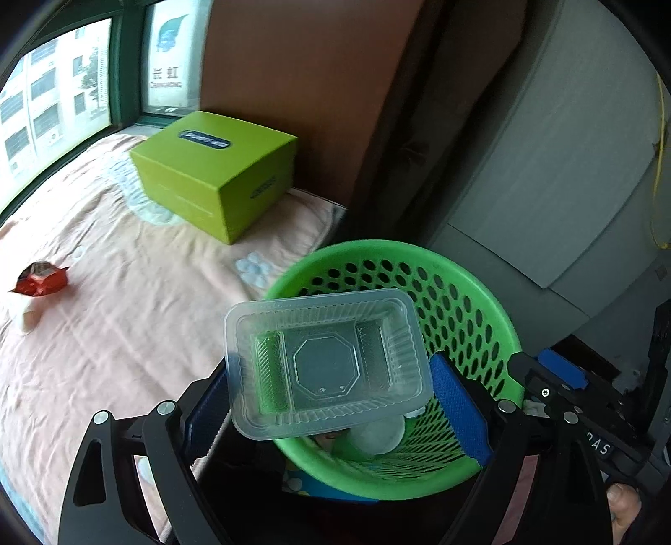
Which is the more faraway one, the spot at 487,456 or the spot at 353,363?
the spot at 353,363
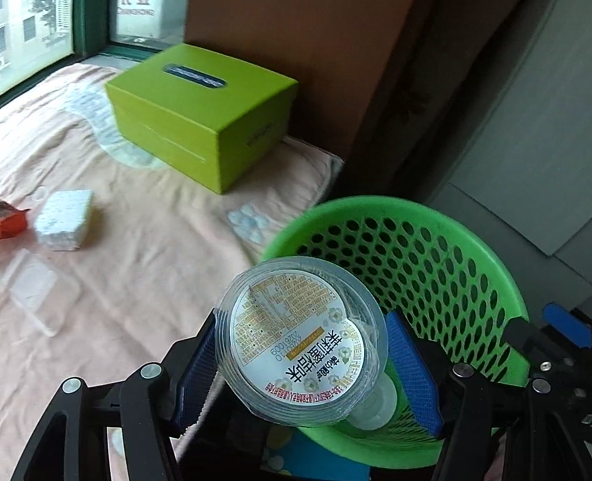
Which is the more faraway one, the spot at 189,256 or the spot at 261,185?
the spot at 261,185
